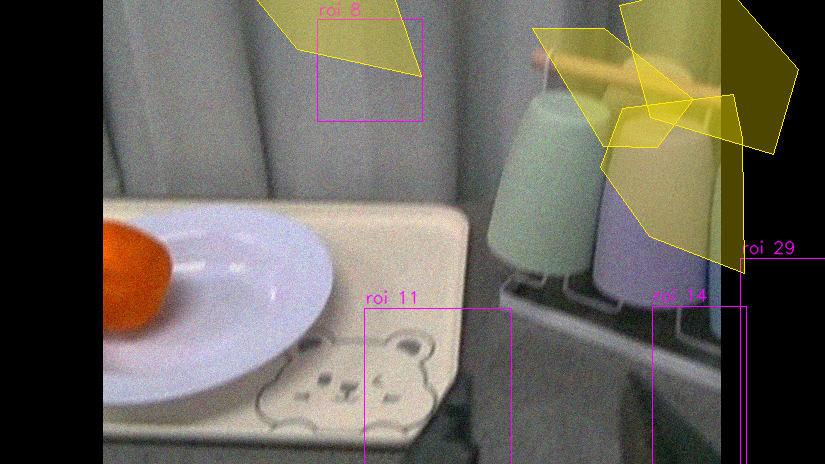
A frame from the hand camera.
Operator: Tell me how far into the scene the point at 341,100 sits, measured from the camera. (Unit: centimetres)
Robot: 69.4 centimeters
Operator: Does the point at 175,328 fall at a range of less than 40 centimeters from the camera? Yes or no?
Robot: no
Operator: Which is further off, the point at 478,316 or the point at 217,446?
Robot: the point at 478,316
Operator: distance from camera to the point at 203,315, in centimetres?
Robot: 61.1 centimeters
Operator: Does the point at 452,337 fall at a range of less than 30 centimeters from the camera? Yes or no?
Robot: no
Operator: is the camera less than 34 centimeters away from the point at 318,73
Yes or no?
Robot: no
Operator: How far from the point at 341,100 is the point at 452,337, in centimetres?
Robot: 24.0 centimeters
